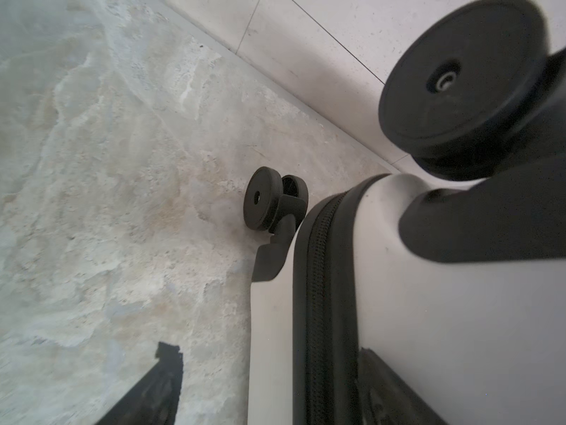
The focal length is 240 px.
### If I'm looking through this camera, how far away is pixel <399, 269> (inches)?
3.8 in

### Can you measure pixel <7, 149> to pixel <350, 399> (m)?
0.250 m

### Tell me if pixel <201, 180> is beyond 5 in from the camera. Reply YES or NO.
YES

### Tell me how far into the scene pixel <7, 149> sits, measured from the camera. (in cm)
15.6 cm

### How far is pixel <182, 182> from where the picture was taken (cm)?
21.7 cm

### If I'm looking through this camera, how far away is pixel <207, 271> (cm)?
20.8 cm

